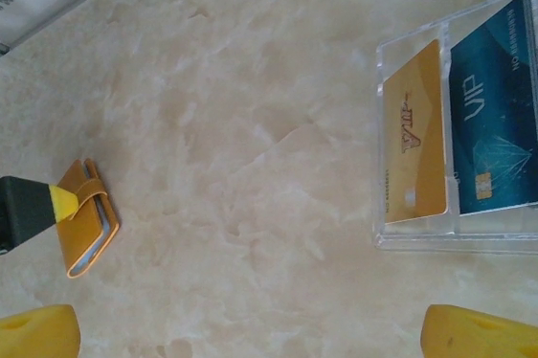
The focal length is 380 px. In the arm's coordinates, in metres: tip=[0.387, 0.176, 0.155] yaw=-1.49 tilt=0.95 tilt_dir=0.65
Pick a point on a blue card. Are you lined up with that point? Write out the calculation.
Blue card: at (503, 121)
Spot straight below the gripper: (408, 310)
Offset right in the image ≈ 0.060 m
Offset up in the image ≈ 0.075 m
Image right, in the arm's axes = (cos(yaw), sin(yaw)) = (cos(-1.49), sin(-1.49)) = (0.081, -0.997)
Image up, in the arm's axes = (-sin(yaw), cos(yaw)) = (0.997, 0.081)
Move = offset right × image right + offset up × image up = 0.060 × (0.081, -0.997) + 0.075 × (0.997, 0.081) = (0.080, -0.054) m
Target = tip + move = (0.387, 0.176) + (0.080, -0.054) = (0.467, 0.122) m
Length of the move = √(0.080² + (-0.054)²) = 0.097 m
Lined up (within 0.02 m)? 0.097 ≥ 0.02, so no
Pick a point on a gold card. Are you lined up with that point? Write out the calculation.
Gold card: at (414, 140)
Spot straight below the gripper: (408, 310)
Offset right in the image ≈ 0.022 m
Offset up in the image ≈ 0.083 m
Image right, in the arm's axes = (cos(yaw), sin(yaw)) = (cos(-1.49), sin(-1.49)) = (0.081, -0.997)
Image up, in the arm's axes = (-sin(yaw), cos(yaw)) = (0.997, 0.081)
Move = offset right × image right + offset up × image up = 0.022 × (0.081, -0.997) + 0.083 × (0.997, 0.081) = (0.085, -0.015) m
Target = tip + move = (0.387, 0.176) + (0.085, -0.015) = (0.472, 0.161) m
Length of the move = √(0.085² + (-0.015)²) = 0.086 m
Lined up (within 0.02 m)? 0.086 ≥ 0.02, so no
